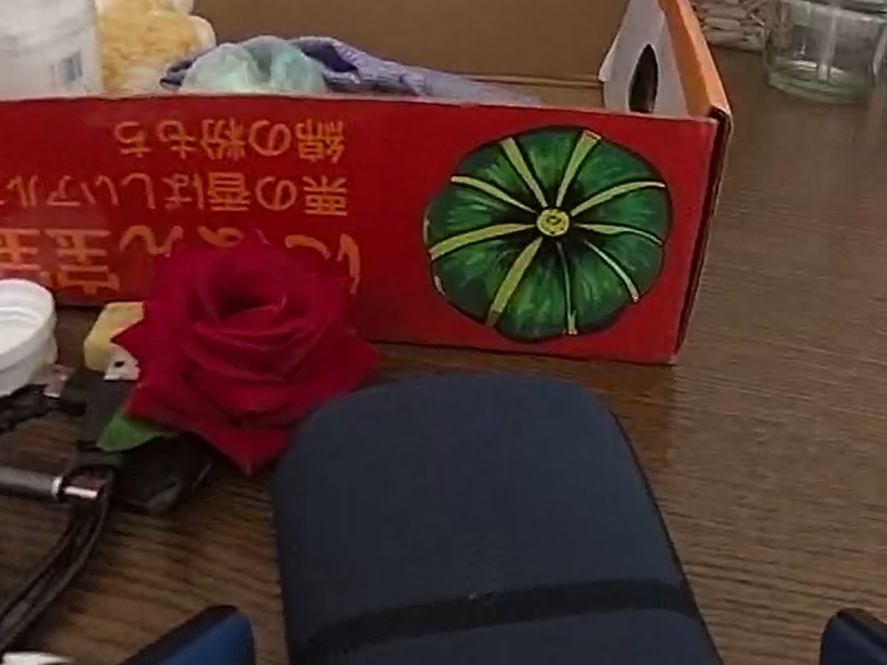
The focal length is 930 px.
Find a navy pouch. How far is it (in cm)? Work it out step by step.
Location: (491, 544)
Edges: (288, 653), (701, 617)
Size in pixels = sqrt((701 - 288)^2 + (653 - 617)^2) = 415 px
True size: about 6.7 cm
Distance from the camera = focal length * true size / size in pixels = 930 * 6.7 / 415 = 15.0 cm
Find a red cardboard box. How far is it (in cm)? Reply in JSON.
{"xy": [218, 206], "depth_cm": 21.9}
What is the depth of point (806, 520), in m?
0.208
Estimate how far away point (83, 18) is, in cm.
26.1
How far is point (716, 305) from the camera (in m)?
0.280
